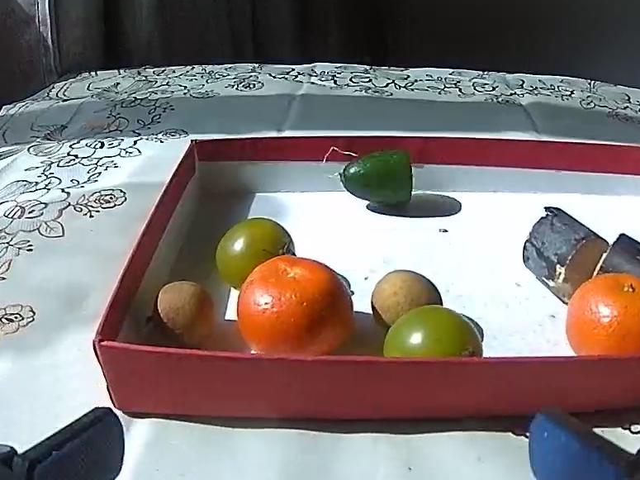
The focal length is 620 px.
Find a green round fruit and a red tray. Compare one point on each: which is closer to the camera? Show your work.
Green round fruit: at (253, 241), depth ≈ 25.8 cm
Red tray: at (153, 379), depth ≈ 20.1 cm
Comparison: 20.1 < 25.8
Closer to the camera: red tray
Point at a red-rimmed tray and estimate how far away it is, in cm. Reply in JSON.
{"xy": [221, 181], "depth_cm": 35.2}
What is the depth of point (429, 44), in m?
1.277
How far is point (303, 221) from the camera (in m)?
0.328
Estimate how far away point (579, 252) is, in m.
0.254
